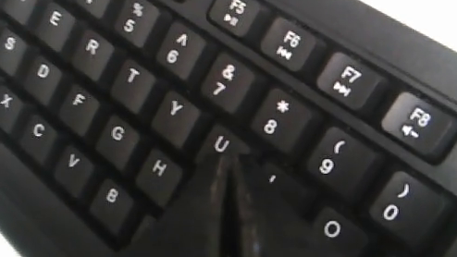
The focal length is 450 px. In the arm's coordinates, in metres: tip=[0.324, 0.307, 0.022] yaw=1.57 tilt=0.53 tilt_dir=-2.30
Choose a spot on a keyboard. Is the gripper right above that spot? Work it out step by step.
Keyboard: at (117, 42)
Spot straight below the gripper: (248, 198)
Gap right in the picture ≈ -0.049 m
Gap up in the picture ≈ 0.047 m
Picture right, in the arm's axes = (cos(yaw), sin(yaw)) = (cos(1.57), sin(1.57)) = (0.001, 1.000)
Picture up, in the arm's axes = (-sin(yaw), cos(yaw)) = (-1.000, 0.001)
Move = gap right × picture right + gap up × picture up = -0.049 × (0.001, 1.000) + 0.047 × (-1.000, 0.001) = (-0.047, -0.049) m
New position = tip + move = (0.324, 0.307) + (-0.047, -0.049) = (0.277, 0.258) m
Length of the move = √((-0.047)² + (-0.049)²) = 0.068 m
Lined up (within 0.02 m)? 0.068 ≥ 0.02, so no
